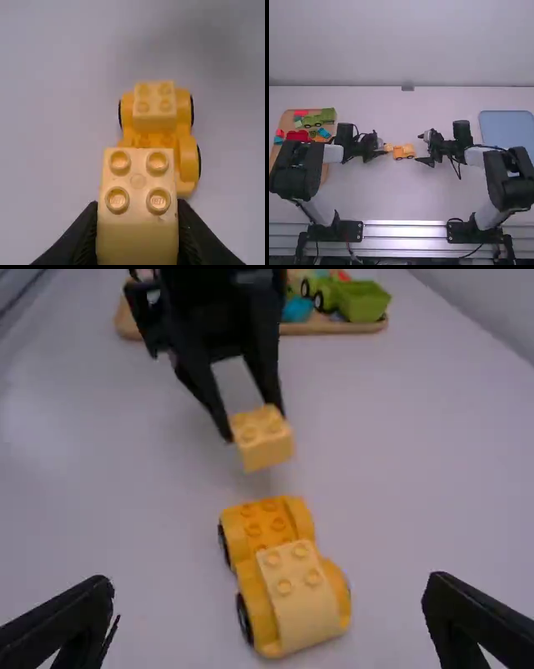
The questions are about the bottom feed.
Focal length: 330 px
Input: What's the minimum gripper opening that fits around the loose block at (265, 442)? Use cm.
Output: 3.4
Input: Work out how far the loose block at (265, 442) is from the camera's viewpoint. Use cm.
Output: 18.8
